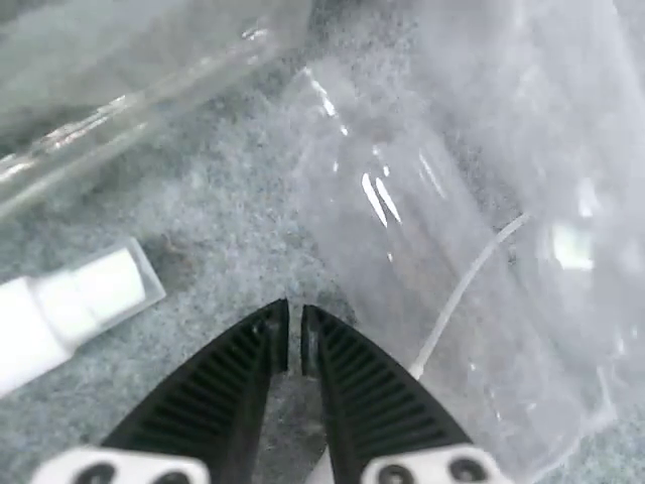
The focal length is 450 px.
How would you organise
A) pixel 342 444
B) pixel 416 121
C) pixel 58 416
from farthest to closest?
pixel 416 121 > pixel 58 416 > pixel 342 444

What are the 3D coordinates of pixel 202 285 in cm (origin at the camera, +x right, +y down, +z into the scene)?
(-3.6, 1.2, 12.7)

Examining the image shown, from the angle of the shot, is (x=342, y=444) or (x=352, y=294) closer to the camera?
(x=342, y=444)

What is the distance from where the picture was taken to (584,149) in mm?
168

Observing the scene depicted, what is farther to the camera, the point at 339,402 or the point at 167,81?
the point at 167,81

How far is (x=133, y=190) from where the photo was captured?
12.1 centimetres

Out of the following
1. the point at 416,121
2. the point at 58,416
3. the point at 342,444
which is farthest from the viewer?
the point at 416,121

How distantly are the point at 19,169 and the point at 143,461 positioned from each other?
8.3 centimetres

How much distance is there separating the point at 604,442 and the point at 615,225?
0.083 meters

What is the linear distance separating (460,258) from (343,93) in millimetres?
66

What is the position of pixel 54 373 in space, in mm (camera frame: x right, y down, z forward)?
(-70, 33, 116)

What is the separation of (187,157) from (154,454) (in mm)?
77

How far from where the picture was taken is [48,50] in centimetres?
11.5

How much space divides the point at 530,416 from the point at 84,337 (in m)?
0.146

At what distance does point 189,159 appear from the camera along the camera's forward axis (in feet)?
0.412

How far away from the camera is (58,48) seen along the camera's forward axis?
0.380ft

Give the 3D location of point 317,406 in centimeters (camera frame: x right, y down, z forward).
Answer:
(-0.4, 4.9, 13.5)

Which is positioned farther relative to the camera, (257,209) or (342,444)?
(257,209)

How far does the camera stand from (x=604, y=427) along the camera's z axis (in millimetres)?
173

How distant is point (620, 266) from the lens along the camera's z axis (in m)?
0.174

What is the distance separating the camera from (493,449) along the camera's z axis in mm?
157

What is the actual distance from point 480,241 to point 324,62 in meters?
0.078

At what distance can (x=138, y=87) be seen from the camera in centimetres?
12.2
